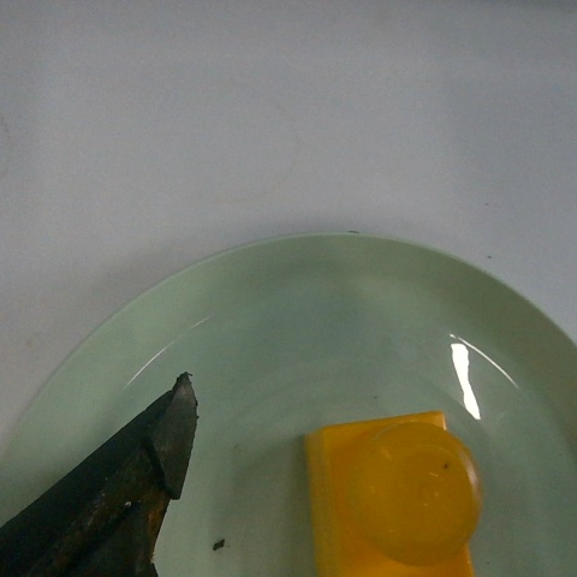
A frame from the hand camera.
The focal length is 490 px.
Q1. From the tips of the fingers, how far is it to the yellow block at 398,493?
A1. about 17 millimeters

